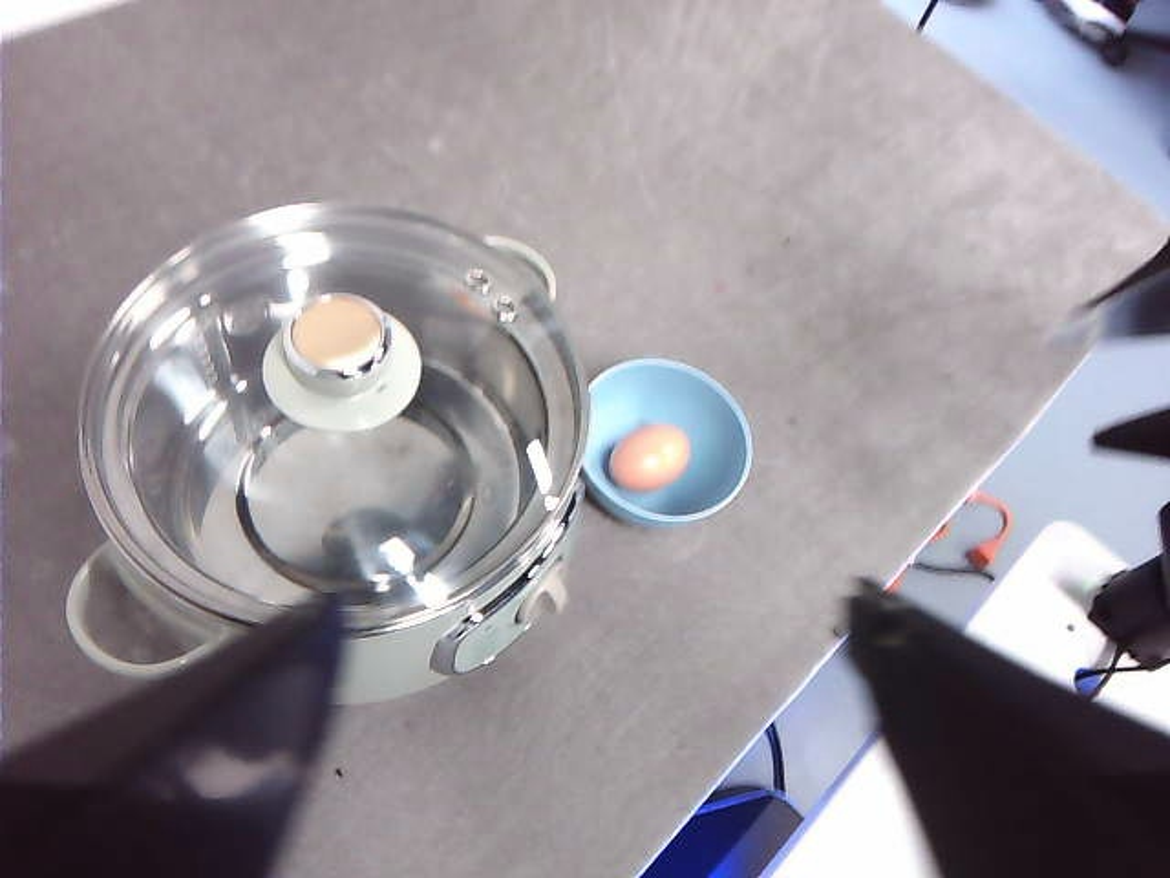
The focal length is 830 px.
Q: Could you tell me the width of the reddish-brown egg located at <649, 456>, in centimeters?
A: About 5.3 centimeters.
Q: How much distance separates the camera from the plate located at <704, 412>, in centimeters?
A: 56.4 centimeters, roughly.
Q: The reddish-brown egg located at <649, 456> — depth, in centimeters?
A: 53.9 centimeters.
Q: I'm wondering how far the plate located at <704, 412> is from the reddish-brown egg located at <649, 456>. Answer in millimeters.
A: My estimate is 55 millimeters.
